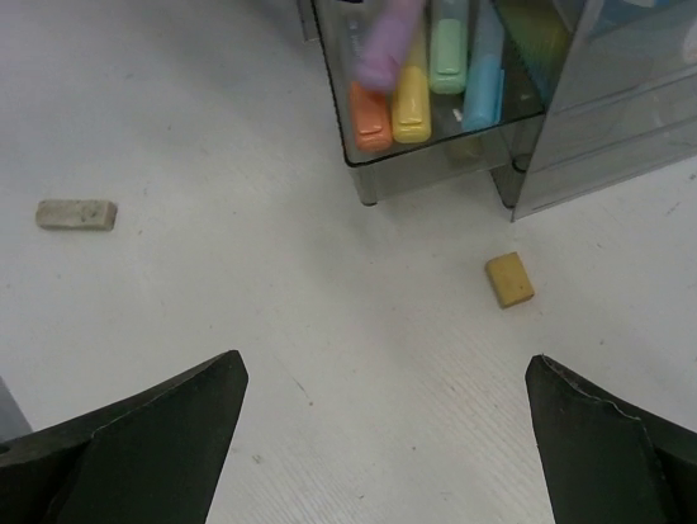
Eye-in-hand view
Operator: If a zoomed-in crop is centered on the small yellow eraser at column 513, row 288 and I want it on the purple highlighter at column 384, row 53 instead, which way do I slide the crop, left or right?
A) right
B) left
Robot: B)
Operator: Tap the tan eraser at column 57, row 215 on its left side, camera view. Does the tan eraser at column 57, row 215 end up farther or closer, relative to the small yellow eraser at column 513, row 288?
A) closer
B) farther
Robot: A)
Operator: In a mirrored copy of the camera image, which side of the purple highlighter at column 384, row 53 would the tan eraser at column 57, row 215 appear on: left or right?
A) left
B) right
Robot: B)
